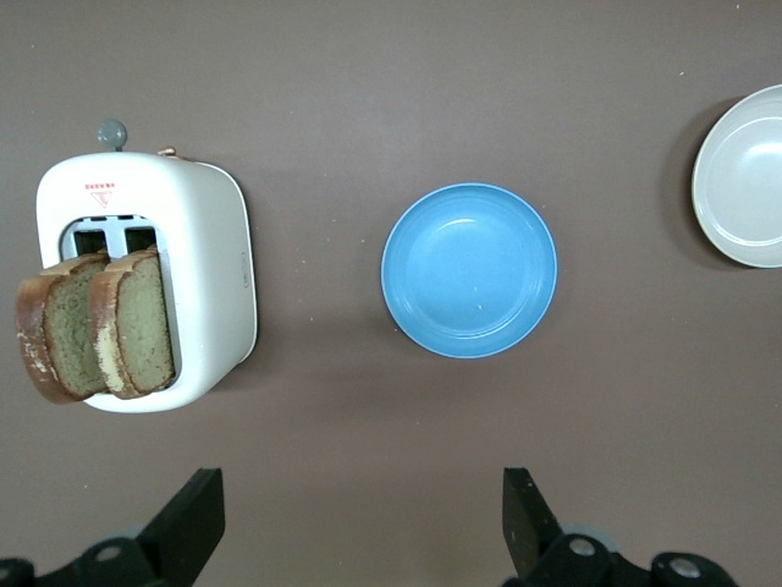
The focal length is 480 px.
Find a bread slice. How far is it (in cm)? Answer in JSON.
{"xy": [53, 330], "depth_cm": 33.0}
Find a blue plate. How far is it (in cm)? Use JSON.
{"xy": [468, 272], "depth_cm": 55.0}
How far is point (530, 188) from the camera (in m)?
0.540
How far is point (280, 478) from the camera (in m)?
0.599
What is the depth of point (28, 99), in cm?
51.3
